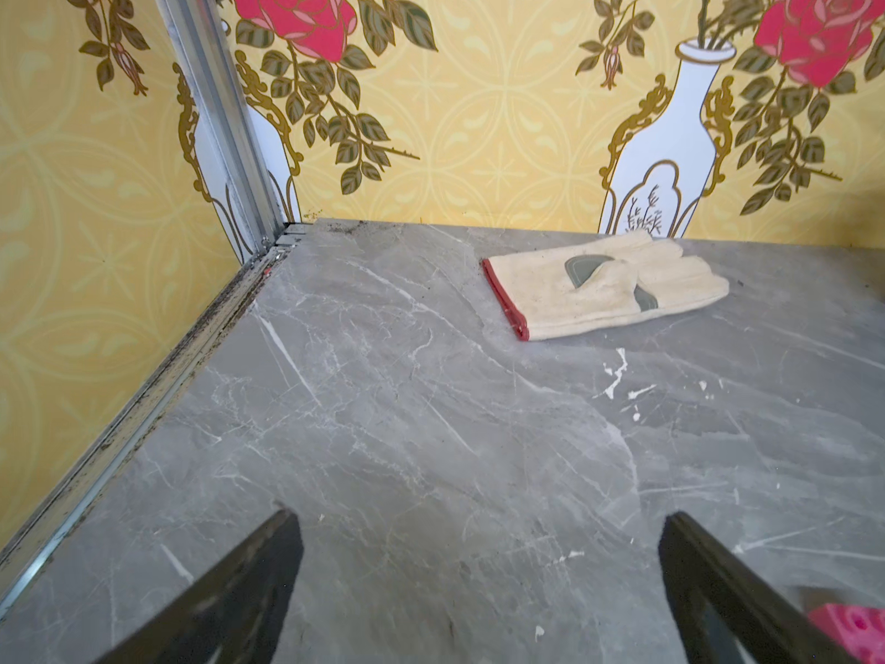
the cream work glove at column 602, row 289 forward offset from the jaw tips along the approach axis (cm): 29
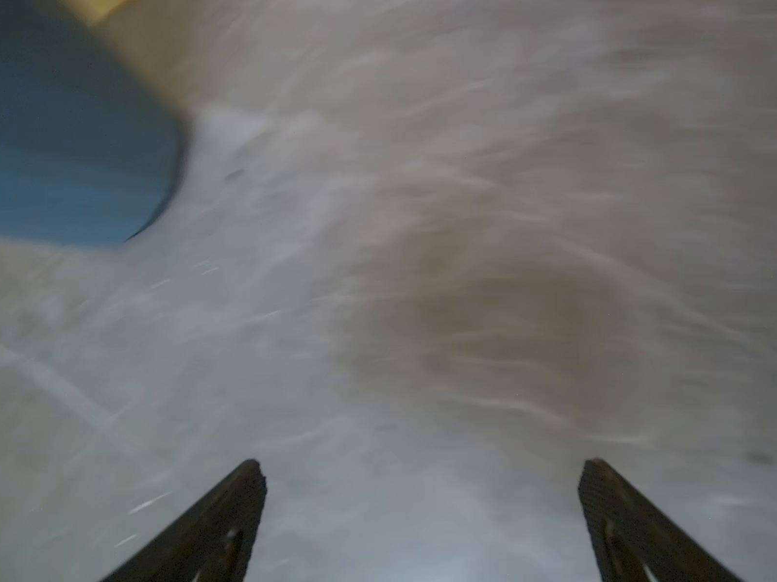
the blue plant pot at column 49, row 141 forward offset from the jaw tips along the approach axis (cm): 8
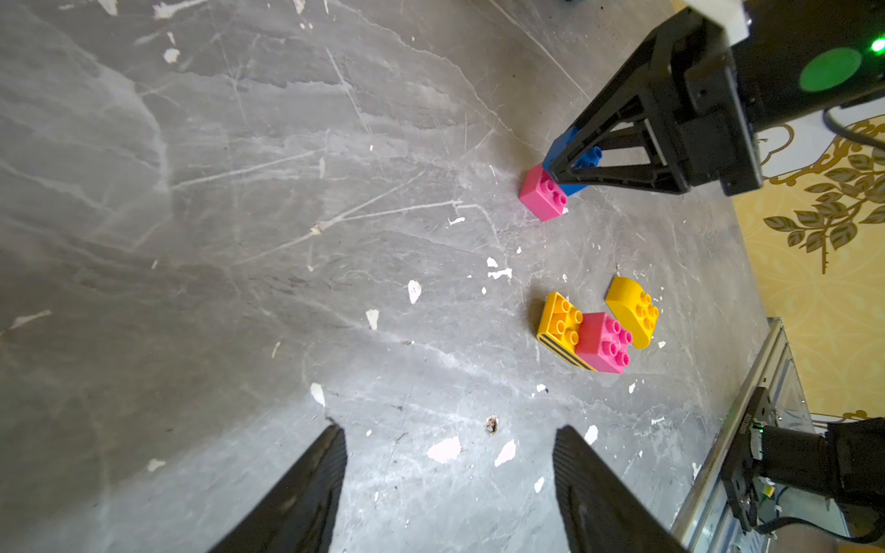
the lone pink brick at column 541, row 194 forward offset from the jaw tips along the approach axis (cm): 17
